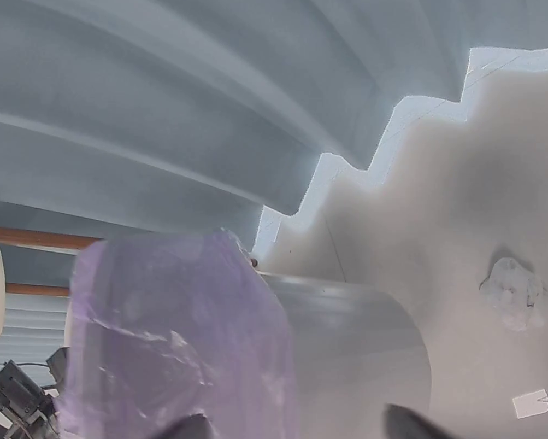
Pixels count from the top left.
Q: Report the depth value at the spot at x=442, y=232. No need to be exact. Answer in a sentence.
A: Looking through the camera, the spot at x=442, y=232 is about 454 mm away.
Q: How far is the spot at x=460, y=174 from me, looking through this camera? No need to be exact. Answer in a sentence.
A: The depth of the spot at x=460, y=174 is 455 mm.
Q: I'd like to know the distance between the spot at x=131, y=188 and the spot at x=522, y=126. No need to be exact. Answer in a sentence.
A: distance from the spot at x=131, y=188 to the spot at x=522, y=126 is roughly 741 mm
